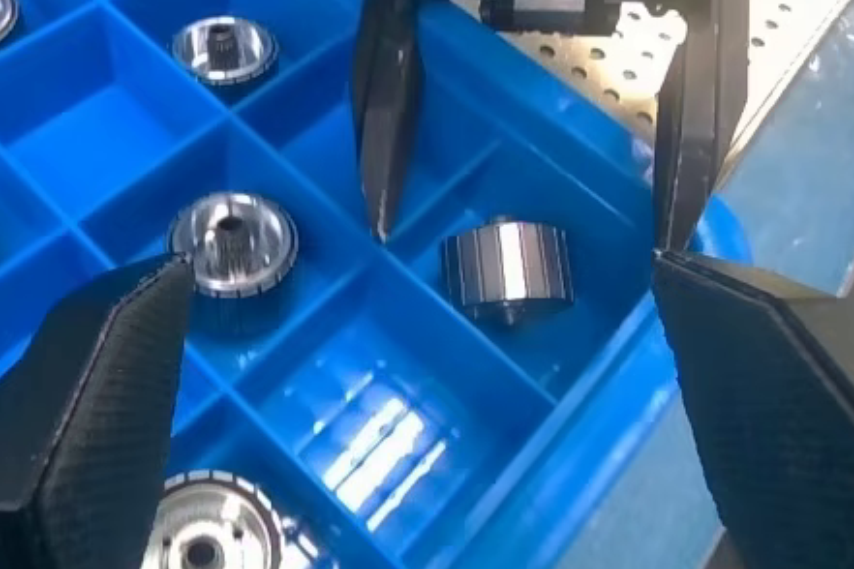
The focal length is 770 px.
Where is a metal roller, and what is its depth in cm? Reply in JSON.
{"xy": [506, 268], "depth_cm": 20.3}
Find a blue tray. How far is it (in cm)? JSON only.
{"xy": [438, 455], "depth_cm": 19.7}
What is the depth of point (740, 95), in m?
0.167
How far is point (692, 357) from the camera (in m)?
0.092
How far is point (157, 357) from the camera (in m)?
0.087
